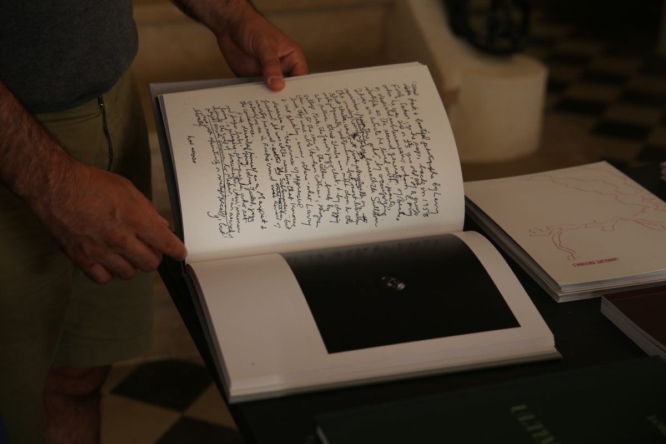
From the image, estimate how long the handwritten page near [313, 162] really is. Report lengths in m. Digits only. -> 0.31
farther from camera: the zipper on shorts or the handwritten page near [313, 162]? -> zipper on shorts
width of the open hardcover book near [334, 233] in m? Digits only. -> 0.38
